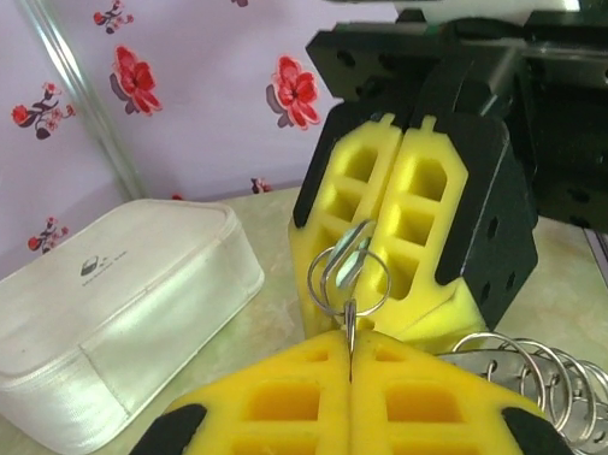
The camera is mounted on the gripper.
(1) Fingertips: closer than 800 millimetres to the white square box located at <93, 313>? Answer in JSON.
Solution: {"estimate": true}
